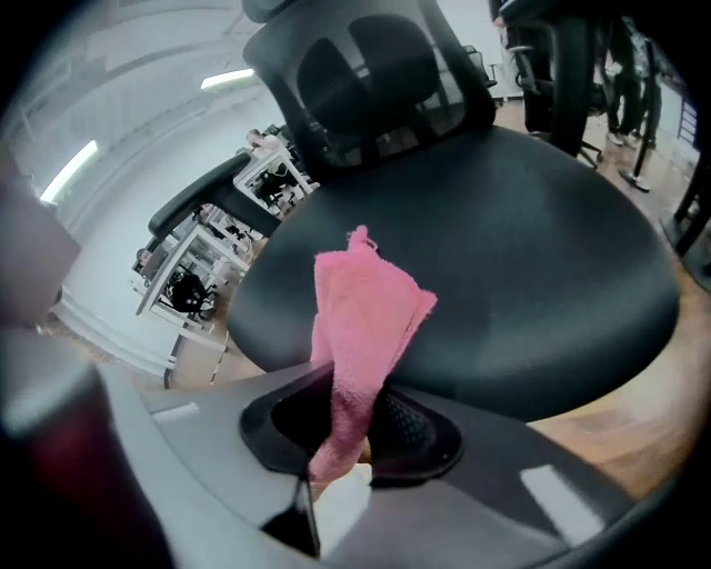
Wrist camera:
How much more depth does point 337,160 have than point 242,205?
Approx. 0.083 m.
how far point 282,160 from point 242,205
Approx. 2.049 m.
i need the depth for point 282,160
Approx. 1.695 m.
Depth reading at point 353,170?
Approx. 0.388 m.
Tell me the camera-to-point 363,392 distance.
Approx. 0.084 m.
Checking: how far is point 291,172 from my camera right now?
Approx. 1.895 m.
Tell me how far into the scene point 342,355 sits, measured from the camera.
Approx. 0.086 m.
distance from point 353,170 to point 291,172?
Approx. 2.075 m.
